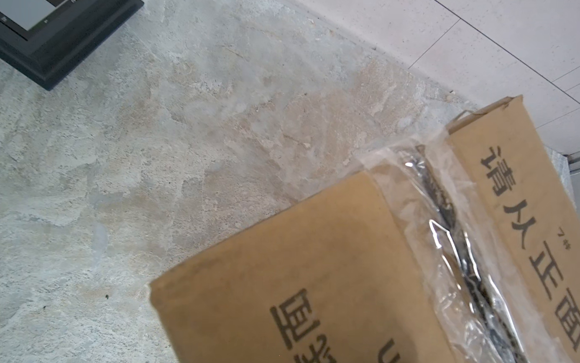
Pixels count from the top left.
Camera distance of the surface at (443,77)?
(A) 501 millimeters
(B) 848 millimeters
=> (A) 501 millimeters
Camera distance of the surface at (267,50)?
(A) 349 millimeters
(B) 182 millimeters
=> (A) 349 millimeters
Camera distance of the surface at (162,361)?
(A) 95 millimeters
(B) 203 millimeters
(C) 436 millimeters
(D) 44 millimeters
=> (B) 203 millimeters
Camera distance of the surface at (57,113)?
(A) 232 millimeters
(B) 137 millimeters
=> (A) 232 millimeters
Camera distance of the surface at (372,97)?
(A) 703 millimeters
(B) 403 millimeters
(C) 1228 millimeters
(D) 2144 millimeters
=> (B) 403 millimeters
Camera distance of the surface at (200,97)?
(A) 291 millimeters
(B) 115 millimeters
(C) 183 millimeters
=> (A) 291 millimeters
